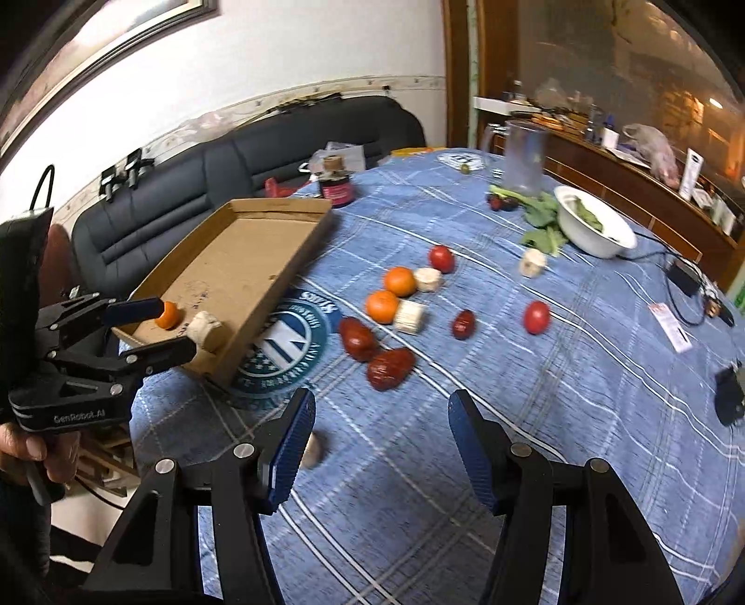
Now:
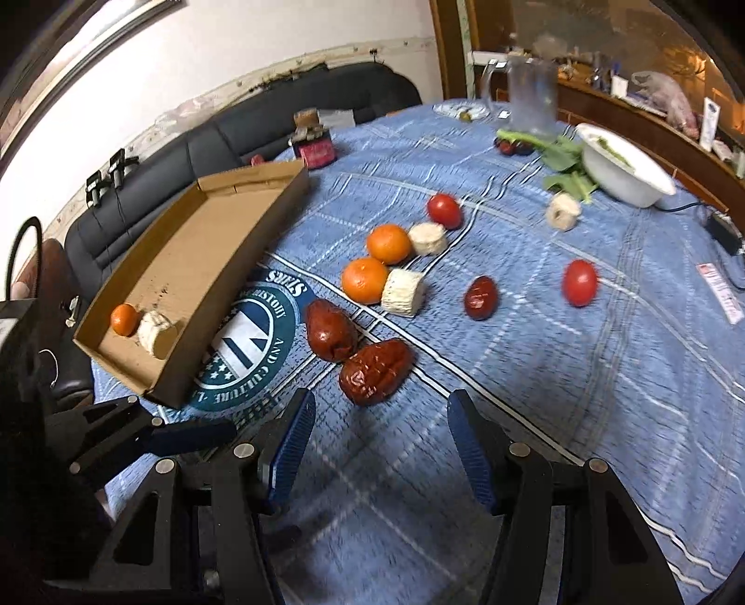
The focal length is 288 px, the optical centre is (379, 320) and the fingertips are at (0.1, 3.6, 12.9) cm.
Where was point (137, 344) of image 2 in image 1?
[180, 337]
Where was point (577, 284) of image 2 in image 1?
[534, 319]
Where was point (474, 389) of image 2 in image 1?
[455, 384]
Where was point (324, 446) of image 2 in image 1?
[351, 417]
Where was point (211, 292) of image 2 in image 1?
[261, 302]
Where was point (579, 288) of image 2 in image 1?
[535, 321]
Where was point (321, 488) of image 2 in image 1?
[348, 446]
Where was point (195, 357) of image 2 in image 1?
[241, 352]
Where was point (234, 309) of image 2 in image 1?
[273, 318]
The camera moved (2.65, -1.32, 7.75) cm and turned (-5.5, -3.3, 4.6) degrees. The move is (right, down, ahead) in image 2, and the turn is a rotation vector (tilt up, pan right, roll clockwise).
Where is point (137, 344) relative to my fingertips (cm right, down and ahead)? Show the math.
Same point in image 1: (180, 337)
Lens distortion: too large to triangulate
Estimated depth ≈ 20.8 cm
Right of the camera ≈ -23.9 cm
Down from the camera ≈ 2.4 cm
From the fingertips = (right, down, depth) − fingertips = (-23.9, 2.4, 20.8) − (0.1, 3.6, 12.9) = (-24.0, -1.2, 7.9) cm
Between the fingers? no
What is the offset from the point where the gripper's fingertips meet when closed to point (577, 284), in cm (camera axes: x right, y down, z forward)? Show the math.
Same point in image 1: (534, 319)
Lens distortion: too large to triangulate
Estimated depth ≈ 15.7 cm
Right of the camera ≈ 13.1 cm
Down from the camera ≈ -2.4 cm
From the fingertips = (right, down, depth) − fingertips = (13.1, -2.4, 15.7) − (0.1, 3.6, 12.9) = (13.0, -6.0, 2.8) cm
Between the fingers? no
